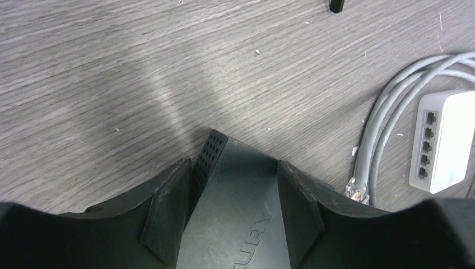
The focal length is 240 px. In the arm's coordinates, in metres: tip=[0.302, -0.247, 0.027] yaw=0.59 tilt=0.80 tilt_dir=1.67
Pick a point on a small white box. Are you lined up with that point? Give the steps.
Small white box: at (445, 140)
Spot straight below the gripper: (233, 165)
Gap right in the picture ≈ 0.230 m
Gap up in the picture ≈ -0.004 m
Picture right, in the arm's axes = (cos(yaw), sin(yaw)) = (cos(0.59), sin(0.59)) = (0.831, 0.556)
Picture up, in the arm's axes = (-sin(yaw), cos(yaw)) = (-0.556, 0.831)
Move = gap right × picture right + gap up × picture up = 0.230 × (0.831, 0.556) + (-0.004) × (-0.556, 0.831) = (0.193, 0.125) m
New position = tip + move = (0.302, -0.247) + (0.193, 0.125) = (0.495, -0.122) m
Length of the move = √(0.193² + 0.125²) = 0.230 m
Lined up (within 0.02 m)? 0.230 ≥ 0.02, so no
